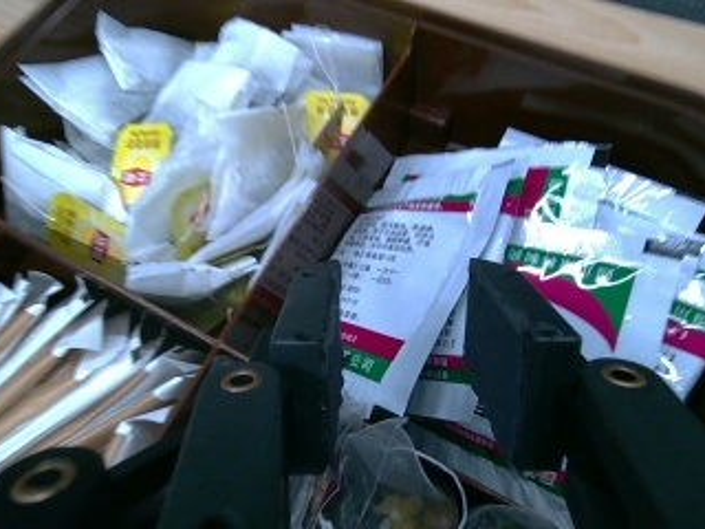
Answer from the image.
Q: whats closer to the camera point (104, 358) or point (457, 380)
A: point (457, 380)
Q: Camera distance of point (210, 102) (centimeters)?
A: 16.1 centimetres
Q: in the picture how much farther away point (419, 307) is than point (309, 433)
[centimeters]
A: 6.1 centimetres
